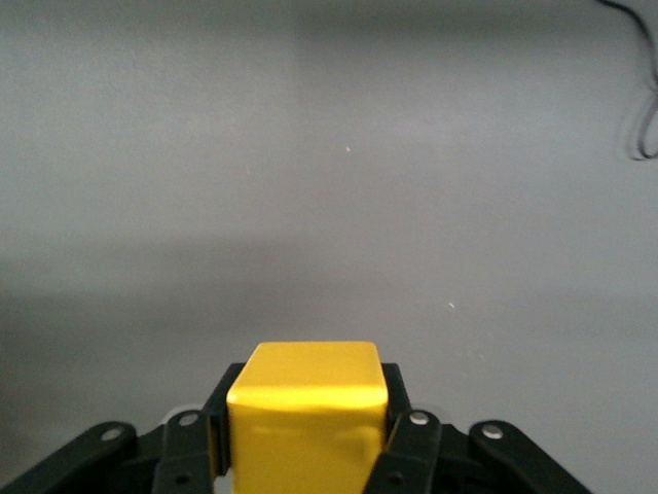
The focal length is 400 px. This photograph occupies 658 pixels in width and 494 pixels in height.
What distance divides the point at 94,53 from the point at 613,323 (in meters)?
0.71

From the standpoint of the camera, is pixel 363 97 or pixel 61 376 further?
pixel 61 376

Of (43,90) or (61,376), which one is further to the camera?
(61,376)

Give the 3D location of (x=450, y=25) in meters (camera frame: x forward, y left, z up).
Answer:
(0.429, -0.130, 0.243)

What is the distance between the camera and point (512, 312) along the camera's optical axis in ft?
1.66

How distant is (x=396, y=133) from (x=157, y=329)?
1.316 feet

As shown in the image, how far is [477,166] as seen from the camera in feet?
1.52

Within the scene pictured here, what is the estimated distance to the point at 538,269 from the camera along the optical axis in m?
0.49

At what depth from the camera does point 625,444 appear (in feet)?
1.80

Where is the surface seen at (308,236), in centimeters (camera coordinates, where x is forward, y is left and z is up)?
(49.4, 2.8, 1.5)

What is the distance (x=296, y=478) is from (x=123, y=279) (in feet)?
1.57

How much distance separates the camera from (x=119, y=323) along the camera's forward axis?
0.54 meters

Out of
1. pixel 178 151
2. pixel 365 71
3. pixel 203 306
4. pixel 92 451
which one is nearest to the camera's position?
pixel 92 451

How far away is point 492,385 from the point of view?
534 mm

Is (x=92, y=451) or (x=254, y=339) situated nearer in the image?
(x=92, y=451)

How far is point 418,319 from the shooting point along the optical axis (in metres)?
0.52

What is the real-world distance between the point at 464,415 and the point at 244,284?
350 mm

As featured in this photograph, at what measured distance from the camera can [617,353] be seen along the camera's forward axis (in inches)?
20.26

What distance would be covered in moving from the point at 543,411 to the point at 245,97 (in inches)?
22.14

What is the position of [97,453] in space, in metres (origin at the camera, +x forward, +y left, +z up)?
(0.099, 0.059, -0.051)

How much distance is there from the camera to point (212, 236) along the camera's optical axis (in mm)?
500

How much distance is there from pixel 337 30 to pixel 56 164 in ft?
1.23

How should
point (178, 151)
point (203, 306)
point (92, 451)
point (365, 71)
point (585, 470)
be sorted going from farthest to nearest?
point (585, 470), point (203, 306), point (178, 151), point (365, 71), point (92, 451)
